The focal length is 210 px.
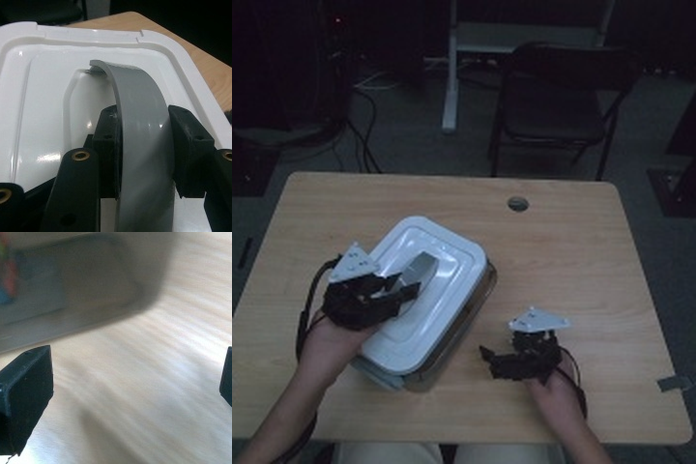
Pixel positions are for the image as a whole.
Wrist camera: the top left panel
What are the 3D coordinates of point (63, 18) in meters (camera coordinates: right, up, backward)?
(-0.252, 0.467, -1.016)

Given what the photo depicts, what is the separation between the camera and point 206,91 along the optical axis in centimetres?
17.2

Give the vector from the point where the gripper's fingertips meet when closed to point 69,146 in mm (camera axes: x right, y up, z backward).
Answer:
(-42, -10, -11)

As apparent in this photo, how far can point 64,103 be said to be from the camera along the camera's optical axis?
0.146m

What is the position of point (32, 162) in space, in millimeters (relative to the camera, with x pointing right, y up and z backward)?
(-44, -25, -111)

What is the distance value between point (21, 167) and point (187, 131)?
0.082 meters

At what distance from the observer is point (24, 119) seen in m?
0.129

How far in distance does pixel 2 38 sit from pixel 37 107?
0.075 m

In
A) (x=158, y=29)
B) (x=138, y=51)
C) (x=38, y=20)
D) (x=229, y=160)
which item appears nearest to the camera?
(x=229, y=160)

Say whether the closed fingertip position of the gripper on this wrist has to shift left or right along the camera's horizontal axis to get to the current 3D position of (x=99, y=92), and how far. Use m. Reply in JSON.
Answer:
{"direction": "left", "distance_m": 0.027}

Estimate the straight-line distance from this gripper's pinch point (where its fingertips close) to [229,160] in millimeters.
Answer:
52

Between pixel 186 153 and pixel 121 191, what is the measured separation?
0.027 m

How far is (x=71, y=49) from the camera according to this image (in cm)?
18.2

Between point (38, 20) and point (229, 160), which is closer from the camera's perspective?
point (229, 160)

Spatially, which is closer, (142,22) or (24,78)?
(24,78)

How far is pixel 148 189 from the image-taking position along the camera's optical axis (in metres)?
0.079

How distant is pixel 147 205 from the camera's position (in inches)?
3.08

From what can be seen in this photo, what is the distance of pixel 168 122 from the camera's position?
0.090m

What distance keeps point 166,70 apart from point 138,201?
0.447 ft

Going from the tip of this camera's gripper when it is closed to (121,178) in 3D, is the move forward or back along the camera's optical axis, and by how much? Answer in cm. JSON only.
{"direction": "back", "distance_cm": 3.6}

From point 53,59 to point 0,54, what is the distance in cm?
3.8

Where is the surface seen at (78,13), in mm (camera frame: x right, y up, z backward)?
(-188, 521, -1068)

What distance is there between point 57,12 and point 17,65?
98.3 cm

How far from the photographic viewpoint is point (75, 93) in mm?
156

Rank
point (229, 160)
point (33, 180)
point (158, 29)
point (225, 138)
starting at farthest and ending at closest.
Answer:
point (158, 29) → point (225, 138) → point (33, 180) → point (229, 160)

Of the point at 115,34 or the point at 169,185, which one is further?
the point at 115,34

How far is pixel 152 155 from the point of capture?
82mm
